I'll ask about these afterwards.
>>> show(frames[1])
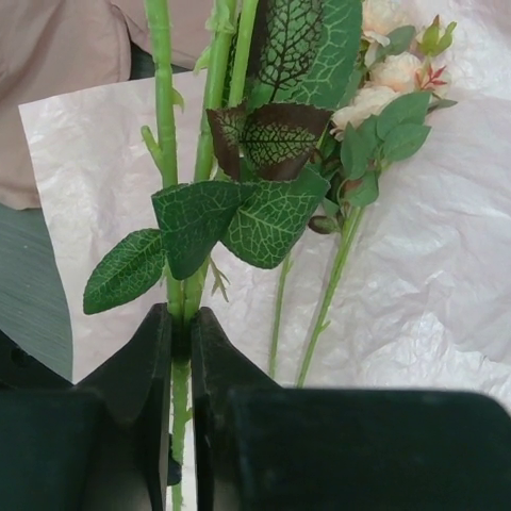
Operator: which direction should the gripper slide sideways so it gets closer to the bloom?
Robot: Right
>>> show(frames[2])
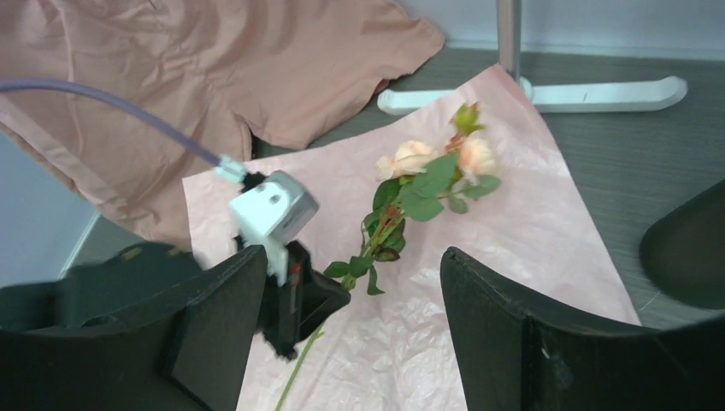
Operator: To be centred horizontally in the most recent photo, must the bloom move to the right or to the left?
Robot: Left
